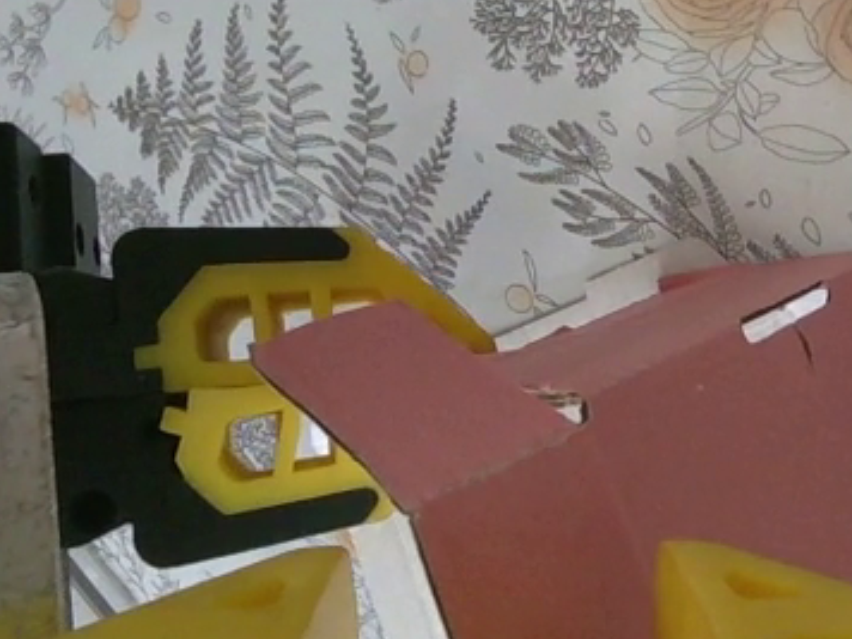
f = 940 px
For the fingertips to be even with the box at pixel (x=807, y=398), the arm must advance 0.065 meters.
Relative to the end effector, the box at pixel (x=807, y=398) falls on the right.
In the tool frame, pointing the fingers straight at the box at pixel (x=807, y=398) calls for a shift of 0.054 meters right and 0.024 meters down.
